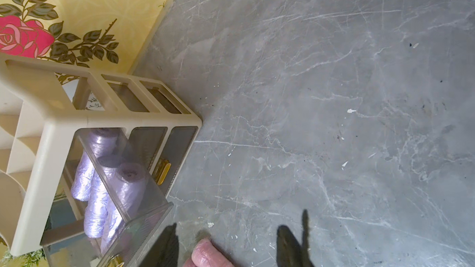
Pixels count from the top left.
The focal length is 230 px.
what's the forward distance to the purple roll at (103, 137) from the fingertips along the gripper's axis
About 192 mm

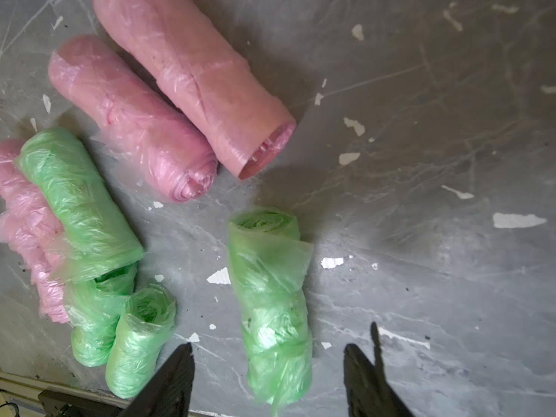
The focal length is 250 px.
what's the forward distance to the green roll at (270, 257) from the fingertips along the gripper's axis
About 32 mm

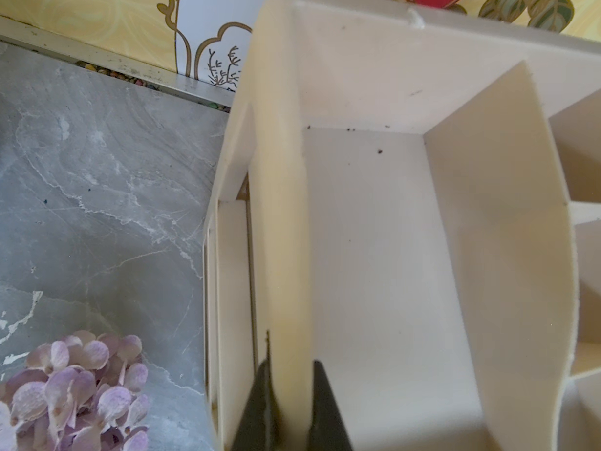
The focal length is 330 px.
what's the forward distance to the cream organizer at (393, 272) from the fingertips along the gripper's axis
About 77 mm

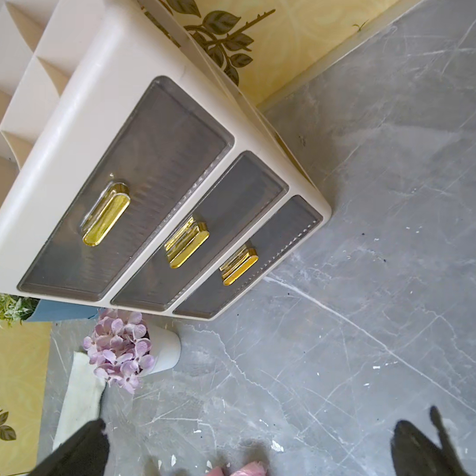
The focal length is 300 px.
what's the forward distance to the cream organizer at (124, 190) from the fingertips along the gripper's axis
About 128 mm

